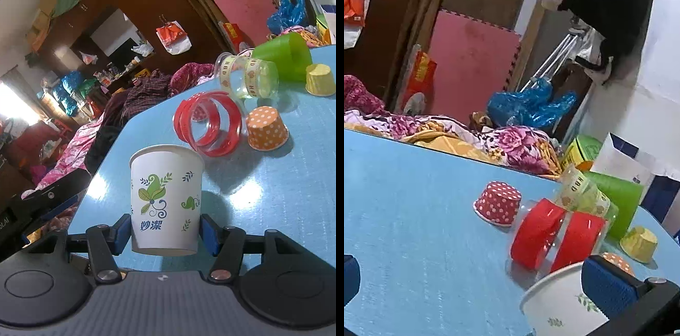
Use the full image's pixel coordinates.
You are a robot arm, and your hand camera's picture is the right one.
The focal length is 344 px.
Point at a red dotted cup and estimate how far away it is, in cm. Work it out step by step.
Pixel: (497, 201)
Edges: (488, 222), (508, 184)
Size in pixels = √((508 − 488)² + (222 − 184)²) = 43 px
Real size ≈ 4.5 cm
Depth = focal length × real size / size in pixels = 344 × 4.5 / 43 = 36.0 cm
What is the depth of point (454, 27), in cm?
256.7
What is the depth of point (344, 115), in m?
1.169
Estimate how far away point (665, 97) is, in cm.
106.3
